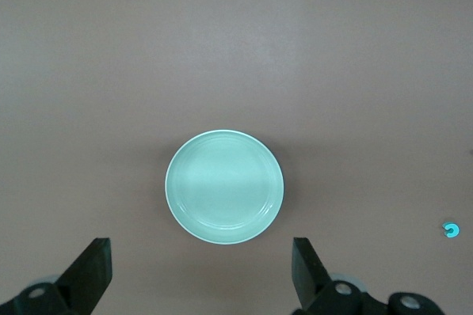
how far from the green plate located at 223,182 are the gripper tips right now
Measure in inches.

14

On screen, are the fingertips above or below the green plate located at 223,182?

below

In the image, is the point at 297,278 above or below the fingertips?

below

